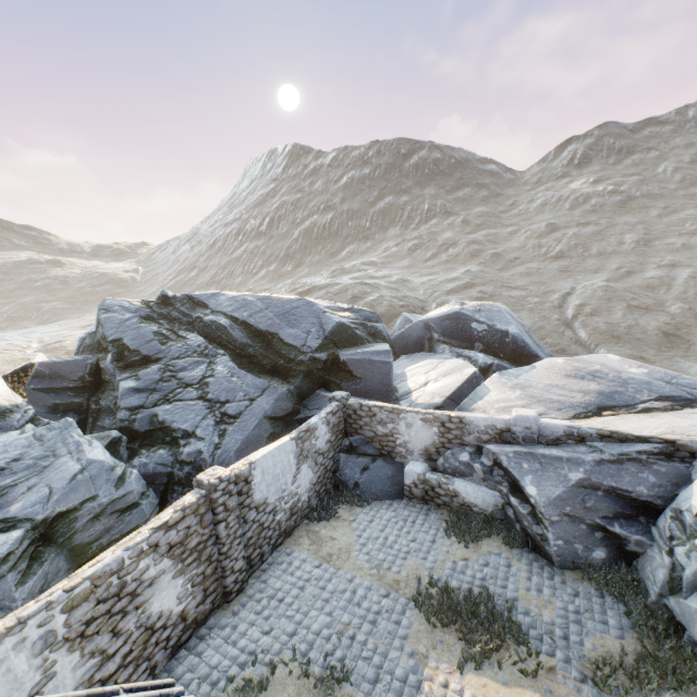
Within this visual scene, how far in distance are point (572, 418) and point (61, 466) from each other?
16.5 metres

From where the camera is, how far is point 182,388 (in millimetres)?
13469

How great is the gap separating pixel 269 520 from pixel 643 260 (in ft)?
180

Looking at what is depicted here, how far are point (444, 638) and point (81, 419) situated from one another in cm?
1677

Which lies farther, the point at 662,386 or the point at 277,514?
the point at 662,386

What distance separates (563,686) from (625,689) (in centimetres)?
100

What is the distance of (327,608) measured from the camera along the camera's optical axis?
827 cm

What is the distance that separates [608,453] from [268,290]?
6678cm

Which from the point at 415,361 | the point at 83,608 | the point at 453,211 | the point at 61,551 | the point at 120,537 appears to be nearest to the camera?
the point at 83,608

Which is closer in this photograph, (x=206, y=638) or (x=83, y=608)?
(x=83, y=608)

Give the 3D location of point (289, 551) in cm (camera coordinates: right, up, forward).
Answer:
(-171, -586, 1005)

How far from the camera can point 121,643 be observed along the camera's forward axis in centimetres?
641

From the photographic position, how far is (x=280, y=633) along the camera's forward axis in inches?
305

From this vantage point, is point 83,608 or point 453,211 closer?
point 83,608

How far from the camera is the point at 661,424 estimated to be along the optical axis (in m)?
11.0

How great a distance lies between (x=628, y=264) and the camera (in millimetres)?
43938

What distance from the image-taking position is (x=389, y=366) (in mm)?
15336

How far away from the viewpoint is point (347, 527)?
10.9 metres

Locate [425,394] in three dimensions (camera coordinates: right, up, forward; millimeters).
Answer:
(3291, -1984, 14938)

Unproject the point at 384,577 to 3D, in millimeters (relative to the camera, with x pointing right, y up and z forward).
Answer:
(943, -5925, 9008)

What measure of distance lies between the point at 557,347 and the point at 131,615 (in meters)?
32.3

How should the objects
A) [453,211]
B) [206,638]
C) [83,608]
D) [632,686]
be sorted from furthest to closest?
1. [453,211]
2. [206,638]
3. [632,686]
4. [83,608]

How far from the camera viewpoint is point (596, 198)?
64000 millimetres
